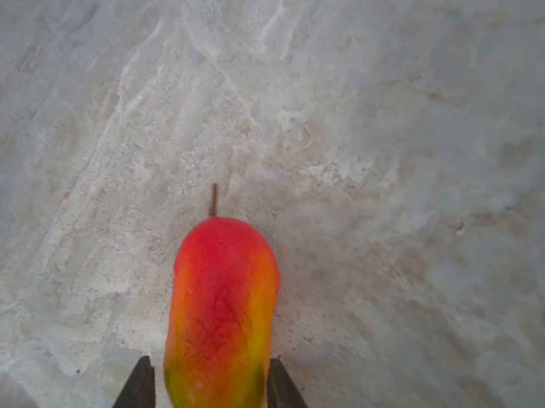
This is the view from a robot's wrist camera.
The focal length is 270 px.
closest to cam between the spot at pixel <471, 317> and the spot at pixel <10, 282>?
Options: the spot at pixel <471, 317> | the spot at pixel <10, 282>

the spot at pixel <471, 317>

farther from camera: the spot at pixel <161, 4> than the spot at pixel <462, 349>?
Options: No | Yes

Yes

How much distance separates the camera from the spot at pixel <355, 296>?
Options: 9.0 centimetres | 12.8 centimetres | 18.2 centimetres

12.8 centimetres

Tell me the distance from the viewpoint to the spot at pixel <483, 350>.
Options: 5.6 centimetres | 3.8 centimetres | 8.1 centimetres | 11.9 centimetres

11.9 centimetres

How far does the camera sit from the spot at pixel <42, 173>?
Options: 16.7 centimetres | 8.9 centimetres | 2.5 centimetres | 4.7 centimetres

16.7 centimetres

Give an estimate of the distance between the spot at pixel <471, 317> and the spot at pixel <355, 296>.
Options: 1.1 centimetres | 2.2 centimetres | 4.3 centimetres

4.3 centimetres

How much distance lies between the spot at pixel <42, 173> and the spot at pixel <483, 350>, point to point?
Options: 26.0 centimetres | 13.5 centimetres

26.0 centimetres

